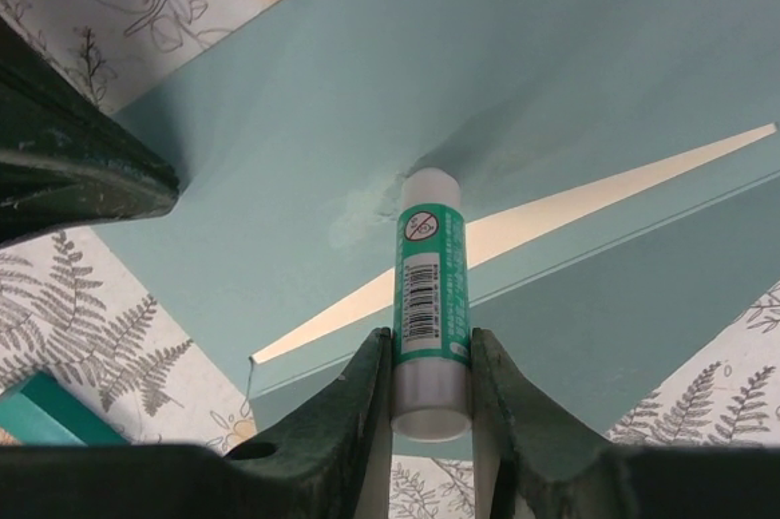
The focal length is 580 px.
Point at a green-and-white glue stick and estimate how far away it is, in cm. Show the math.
Pixel: (432, 300)
Edges: (394, 304), (467, 304)
Size in pixels = 467 - 394 = 73 px
True size ≈ 1.8 cm
Depth = focal length * true size / size in pixels = 580 * 1.8 / 73 = 14.3 cm
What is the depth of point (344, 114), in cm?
16.8
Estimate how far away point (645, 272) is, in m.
0.191
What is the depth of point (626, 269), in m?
0.191
